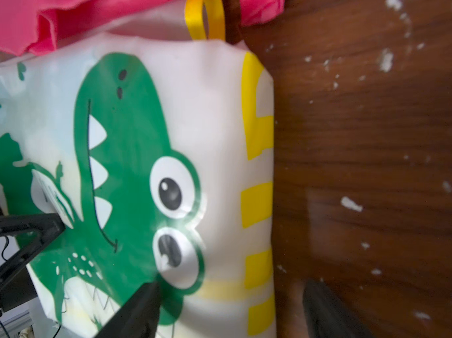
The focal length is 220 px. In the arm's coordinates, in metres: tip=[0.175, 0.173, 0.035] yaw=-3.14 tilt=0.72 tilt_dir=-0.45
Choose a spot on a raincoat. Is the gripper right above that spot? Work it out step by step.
Raincoat: at (136, 143)
Where the gripper would land: (229, 297)
Offset right in the image ~ -0.032 m
Offset up in the image ~ 0.061 m
Image right, in the arm's axes = (cos(yaw), sin(yaw)) = (cos(-3.14), sin(-3.14)) = (-1.000, -0.002)
Image up, in the arm's axes = (-sin(yaw), cos(yaw)) = (0.002, -1.000)
Move = offset right * image right + offset up * image up = -0.032 * (-1.000, -0.002) + 0.061 * (0.002, -1.000) = (0.032, -0.061) m
Target = tip + move = (0.175, 0.173) + (0.032, -0.061) = (0.207, 0.112) m
Length of the move = sqrt(0.032**2 + (-0.061)**2) = 0.069 m
Lined up (within 0.02 m)? 0.069 >= 0.02, so no
